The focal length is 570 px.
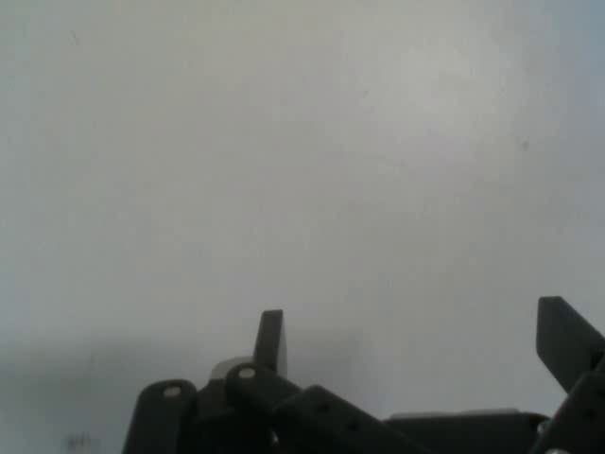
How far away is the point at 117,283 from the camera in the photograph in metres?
0.293

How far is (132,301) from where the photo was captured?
29.4 centimetres

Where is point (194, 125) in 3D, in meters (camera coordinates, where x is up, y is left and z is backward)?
(0.052, 0.056, -0.294)

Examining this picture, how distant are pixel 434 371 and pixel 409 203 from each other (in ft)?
0.304

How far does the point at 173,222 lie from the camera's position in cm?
29.5

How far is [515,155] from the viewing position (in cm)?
31.5

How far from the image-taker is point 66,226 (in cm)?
28.9

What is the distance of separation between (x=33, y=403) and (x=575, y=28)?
34.7cm

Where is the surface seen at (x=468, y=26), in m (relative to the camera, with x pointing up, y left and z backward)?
(0.107, -0.088, -0.309)

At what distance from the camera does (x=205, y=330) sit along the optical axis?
299 millimetres

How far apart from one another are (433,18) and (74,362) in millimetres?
258

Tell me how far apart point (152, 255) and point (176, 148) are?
0.185 ft

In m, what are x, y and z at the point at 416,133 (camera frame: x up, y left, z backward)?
(0.050, -0.061, -0.308)

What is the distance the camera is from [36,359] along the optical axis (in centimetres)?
29.0

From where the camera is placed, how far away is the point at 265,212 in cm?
30.0

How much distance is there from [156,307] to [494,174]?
0.194 m

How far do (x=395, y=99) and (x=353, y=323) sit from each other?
122mm

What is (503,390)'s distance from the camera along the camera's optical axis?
31.9cm
